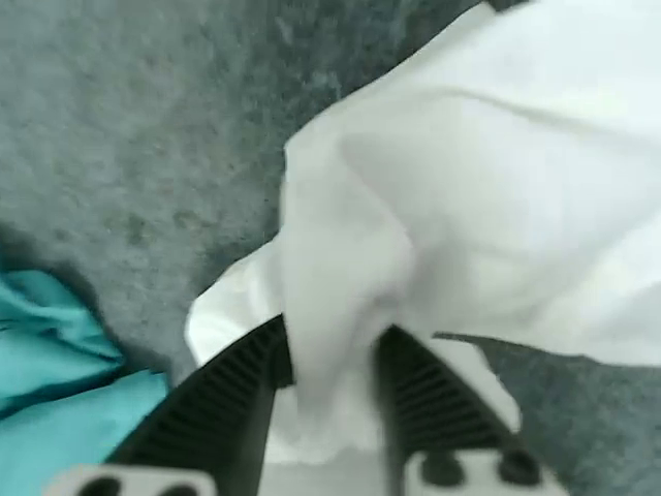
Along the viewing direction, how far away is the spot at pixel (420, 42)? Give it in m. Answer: 0.160 m.
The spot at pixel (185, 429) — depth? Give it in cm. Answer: 8.9 cm.
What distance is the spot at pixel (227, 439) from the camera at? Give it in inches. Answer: 3.5 in.
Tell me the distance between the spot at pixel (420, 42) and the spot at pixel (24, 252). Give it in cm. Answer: 18.1 cm.
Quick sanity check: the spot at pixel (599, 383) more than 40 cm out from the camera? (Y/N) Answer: N.
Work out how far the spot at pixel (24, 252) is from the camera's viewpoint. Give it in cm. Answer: 20.3 cm.
